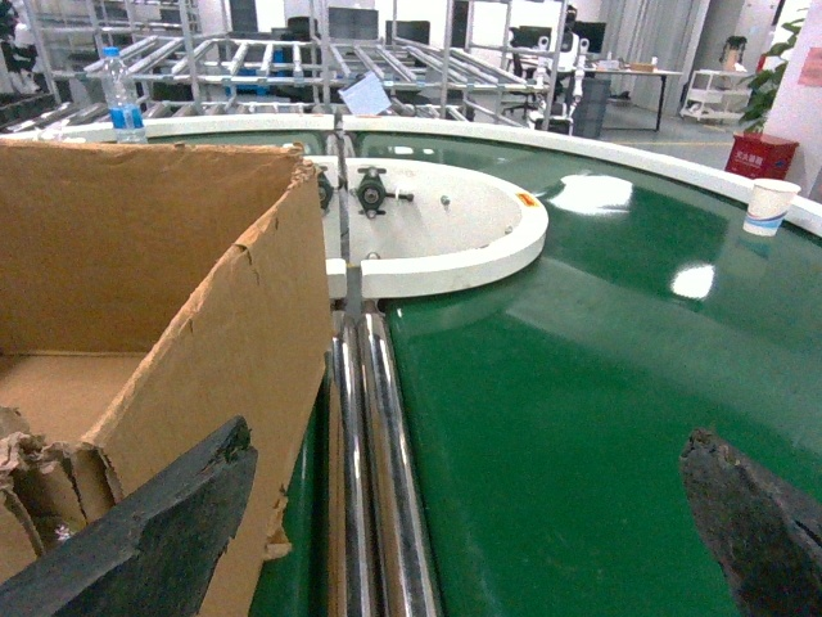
(1) What is the longest dimension of the paper cup?
Solution: About 99 millimetres.
(2) If I'm looking through this camera, how far away is the paper cup?
Solution: The camera is 888 millimetres from the paper cup.
